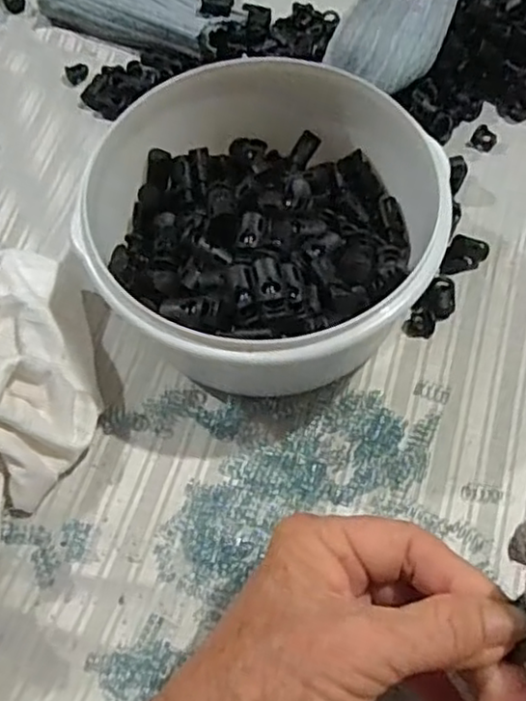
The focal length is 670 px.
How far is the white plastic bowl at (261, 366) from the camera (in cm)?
32.3
